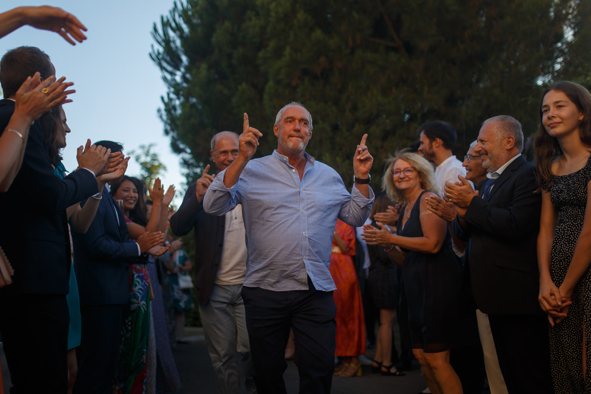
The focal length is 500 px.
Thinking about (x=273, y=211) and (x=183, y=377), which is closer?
(x=273, y=211)

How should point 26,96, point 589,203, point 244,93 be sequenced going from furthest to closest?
1. point 244,93
2. point 589,203
3. point 26,96

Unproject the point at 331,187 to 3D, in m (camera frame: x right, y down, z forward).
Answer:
(0.27, -0.07, 3.78)

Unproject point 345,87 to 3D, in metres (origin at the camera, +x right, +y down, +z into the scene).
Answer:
(1.18, -2.57, 11.63)

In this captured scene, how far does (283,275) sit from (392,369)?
361 cm

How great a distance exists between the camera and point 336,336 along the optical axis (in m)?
6.52

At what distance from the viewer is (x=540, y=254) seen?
3.05m

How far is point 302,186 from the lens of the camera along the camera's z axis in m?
3.65

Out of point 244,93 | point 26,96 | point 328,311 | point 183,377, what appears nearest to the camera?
point 26,96

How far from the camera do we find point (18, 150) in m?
2.23

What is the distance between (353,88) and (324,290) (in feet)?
28.0

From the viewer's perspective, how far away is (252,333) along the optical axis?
3.39 metres

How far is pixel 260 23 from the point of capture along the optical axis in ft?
44.6

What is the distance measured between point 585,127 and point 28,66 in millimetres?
3194

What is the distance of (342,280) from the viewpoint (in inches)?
263

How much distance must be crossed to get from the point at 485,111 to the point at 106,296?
8.59m

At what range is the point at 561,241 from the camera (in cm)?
296

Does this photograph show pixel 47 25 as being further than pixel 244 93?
No

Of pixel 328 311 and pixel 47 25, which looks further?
pixel 328 311

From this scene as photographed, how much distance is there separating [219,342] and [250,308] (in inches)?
41.7

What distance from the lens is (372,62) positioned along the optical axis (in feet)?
36.5

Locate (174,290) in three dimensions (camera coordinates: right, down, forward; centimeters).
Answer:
(-223, 172, 915)

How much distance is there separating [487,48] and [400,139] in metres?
2.55
